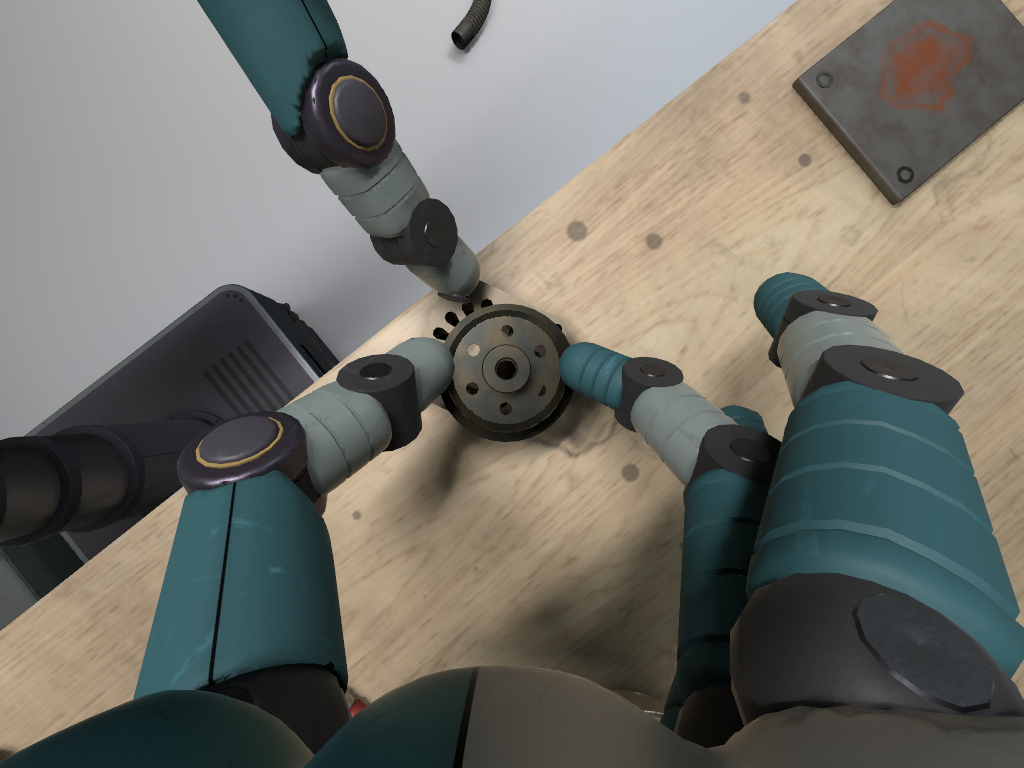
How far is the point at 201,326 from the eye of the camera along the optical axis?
2.865 feet

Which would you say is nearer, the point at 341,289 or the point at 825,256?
the point at 825,256

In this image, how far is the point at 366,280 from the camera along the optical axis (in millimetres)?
1166

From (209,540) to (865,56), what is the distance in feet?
1.453

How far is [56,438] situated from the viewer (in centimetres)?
57.8

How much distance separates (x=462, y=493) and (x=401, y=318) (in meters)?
0.122

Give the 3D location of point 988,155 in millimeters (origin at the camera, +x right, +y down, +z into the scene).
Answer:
(334, -160, 277)

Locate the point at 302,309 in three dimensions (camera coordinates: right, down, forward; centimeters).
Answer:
(-61.4, -21.8, 115.8)

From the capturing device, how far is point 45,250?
1147mm

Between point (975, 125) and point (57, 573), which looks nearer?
point (975, 125)

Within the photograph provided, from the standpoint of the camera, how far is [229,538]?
0.093 m

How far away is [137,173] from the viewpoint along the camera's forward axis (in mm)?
1162

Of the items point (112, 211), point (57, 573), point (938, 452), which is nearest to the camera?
point (938, 452)

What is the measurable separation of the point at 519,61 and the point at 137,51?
44.82 inches

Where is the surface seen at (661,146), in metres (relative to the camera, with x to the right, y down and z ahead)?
(0.103, -0.163, 0.272)

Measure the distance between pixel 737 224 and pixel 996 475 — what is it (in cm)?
24.4

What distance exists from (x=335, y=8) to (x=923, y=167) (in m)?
1.583

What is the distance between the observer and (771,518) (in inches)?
2.85

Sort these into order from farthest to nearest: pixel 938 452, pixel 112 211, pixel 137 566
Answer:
pixel 112 211 → pixel 137 566 → pixel 938 452

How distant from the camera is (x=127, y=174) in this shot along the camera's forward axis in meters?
1.161

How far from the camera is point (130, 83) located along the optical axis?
1.172m

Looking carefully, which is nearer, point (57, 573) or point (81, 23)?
point (57, 573)

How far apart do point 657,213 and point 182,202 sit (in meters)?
1.453
